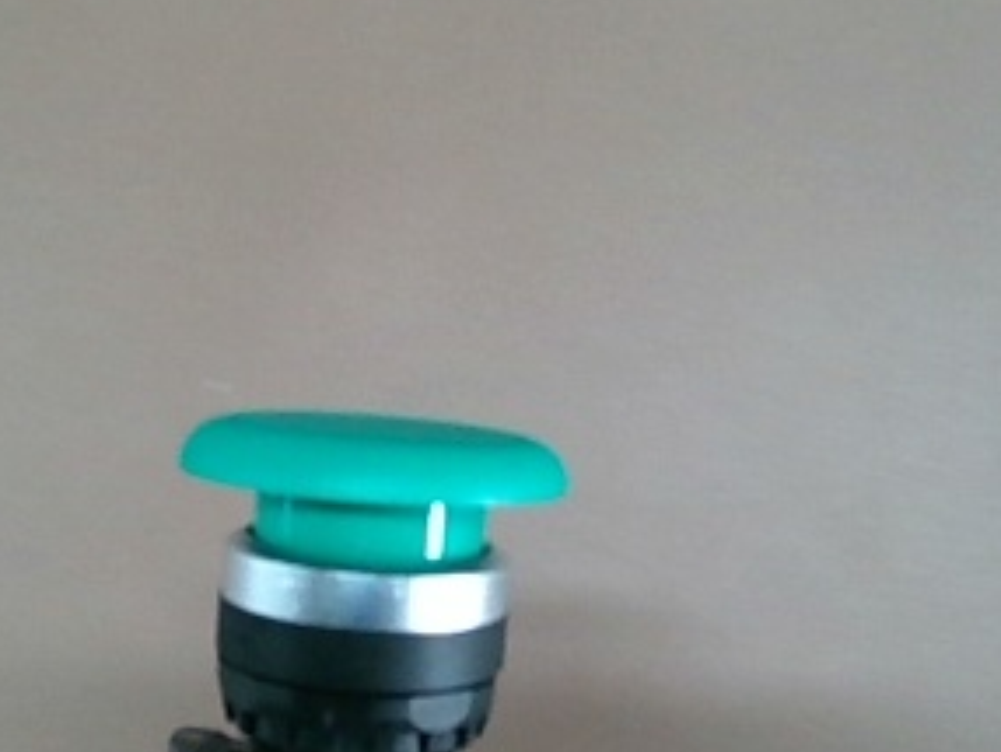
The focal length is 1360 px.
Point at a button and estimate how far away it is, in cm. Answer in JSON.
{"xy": [372, 463], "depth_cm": 12.8}
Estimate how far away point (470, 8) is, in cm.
34.4
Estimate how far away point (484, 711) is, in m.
0.139
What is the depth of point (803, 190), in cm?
32.4
